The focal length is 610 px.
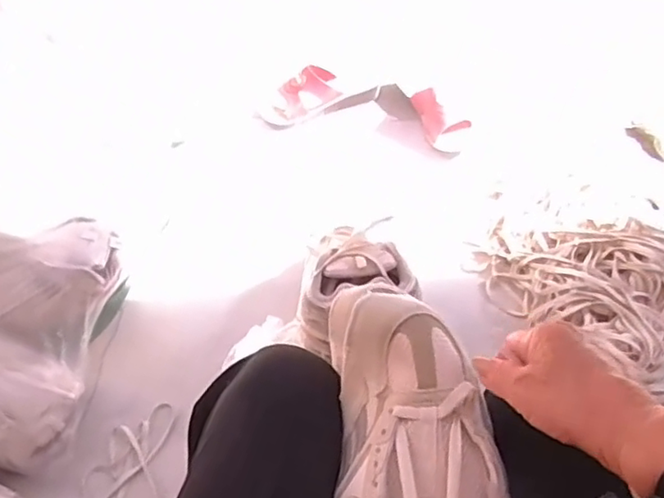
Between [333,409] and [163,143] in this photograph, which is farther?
[163,143]

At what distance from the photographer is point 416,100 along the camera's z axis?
1.108 metres

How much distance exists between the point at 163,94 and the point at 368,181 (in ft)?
1.321

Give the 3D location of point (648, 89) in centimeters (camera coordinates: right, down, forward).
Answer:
(61.7, -31.1, 119.6)

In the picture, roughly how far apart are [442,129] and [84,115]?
0.620 meters

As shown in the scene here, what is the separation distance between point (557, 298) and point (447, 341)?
50.5cm

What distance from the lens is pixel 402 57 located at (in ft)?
4.100

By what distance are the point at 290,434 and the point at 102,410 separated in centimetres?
56.4

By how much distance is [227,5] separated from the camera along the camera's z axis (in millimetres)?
1221

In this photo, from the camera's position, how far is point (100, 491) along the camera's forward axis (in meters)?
0.803

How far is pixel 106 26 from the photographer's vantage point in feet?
3.503

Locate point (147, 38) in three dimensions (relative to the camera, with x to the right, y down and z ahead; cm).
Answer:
(-33.0, -37.7, 109.8)

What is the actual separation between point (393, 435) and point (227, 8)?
3.401ft

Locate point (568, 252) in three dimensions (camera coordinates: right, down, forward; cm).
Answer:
(34.6, 0.5, 89.5)

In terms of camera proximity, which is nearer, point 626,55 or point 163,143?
point 163,143

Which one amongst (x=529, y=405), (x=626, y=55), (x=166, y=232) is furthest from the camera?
(x=626, y=55)

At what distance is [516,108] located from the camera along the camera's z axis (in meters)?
1.150

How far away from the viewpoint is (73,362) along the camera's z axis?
2.671ft

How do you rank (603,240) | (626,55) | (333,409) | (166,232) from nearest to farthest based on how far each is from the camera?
1. (333,409)
2. (603,240)
3. (166,232)
4. (626,55)

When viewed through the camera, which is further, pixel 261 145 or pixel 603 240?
pixel 261 145

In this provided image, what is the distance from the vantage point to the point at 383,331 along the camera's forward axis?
0.414 m

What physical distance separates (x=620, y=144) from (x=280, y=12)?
70.9 cm

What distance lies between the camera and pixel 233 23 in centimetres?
118.5
